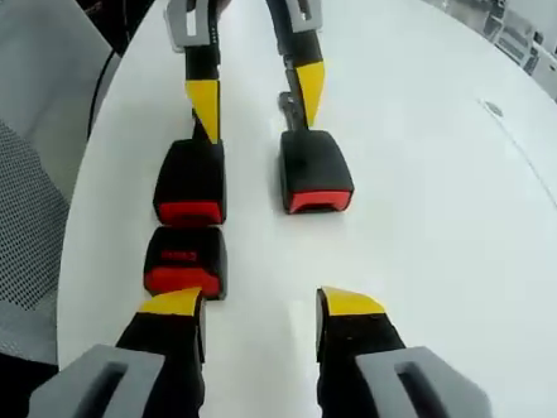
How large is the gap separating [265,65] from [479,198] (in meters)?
0.328

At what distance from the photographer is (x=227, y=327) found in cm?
16.2

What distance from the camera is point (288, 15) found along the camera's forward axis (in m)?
0.143

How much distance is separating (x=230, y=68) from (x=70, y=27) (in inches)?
10.09

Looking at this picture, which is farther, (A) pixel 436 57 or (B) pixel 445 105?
(A) pixel 436 57

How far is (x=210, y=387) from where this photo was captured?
138 millimetres

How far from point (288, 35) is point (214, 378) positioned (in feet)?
0.754

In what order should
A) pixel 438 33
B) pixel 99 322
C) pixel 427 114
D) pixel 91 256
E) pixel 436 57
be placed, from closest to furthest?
pixel 99 322 → pixel 91 256 → pixel 427 114 → pixel 436 57 → pixel 438 33

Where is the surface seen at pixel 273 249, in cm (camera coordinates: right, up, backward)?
(-0.3, -3.0, -19.6)

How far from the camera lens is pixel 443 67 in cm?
39.0

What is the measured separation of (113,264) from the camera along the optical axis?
172 millimetres

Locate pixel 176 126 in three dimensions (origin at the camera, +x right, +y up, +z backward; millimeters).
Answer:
(-107, 85, -256)

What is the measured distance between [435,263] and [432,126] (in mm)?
194

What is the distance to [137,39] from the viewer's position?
37.6cm

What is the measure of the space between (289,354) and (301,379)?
0.020 meters

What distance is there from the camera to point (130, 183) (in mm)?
213

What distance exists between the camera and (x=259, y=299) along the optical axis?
0.175m

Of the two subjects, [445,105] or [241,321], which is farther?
[445,105]

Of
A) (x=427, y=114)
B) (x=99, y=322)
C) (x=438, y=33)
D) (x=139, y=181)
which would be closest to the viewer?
(x=99, y=322)

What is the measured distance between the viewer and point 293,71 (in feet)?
0.553

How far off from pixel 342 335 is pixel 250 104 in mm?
266

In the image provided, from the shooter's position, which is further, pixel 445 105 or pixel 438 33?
pixel 438 33

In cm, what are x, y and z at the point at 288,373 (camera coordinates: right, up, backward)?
(0.9, -10.6, -14.9)
